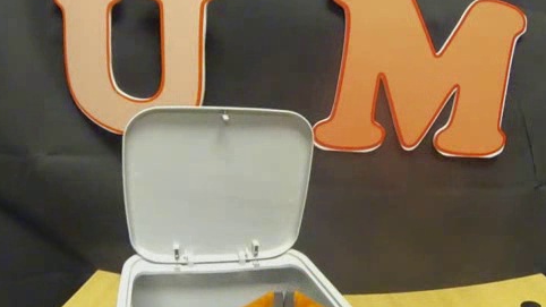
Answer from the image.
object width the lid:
211 mm
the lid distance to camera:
386 mm
